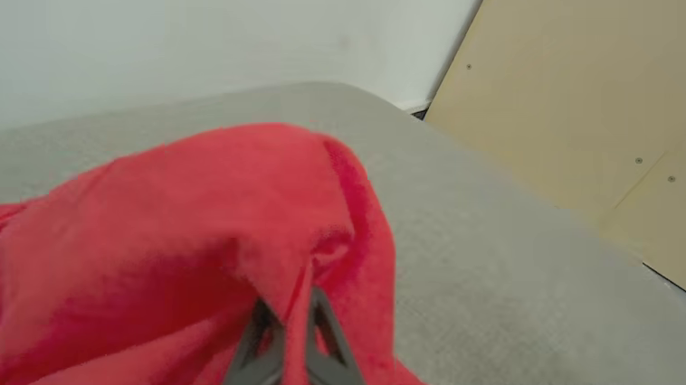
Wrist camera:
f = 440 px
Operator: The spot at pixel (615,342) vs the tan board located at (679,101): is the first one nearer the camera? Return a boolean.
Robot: true
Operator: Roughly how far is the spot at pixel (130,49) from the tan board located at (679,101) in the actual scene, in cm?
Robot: 122.5 cm
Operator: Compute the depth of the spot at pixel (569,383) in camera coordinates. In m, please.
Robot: 0.265 m
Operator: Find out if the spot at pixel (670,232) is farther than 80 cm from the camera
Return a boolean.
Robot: true
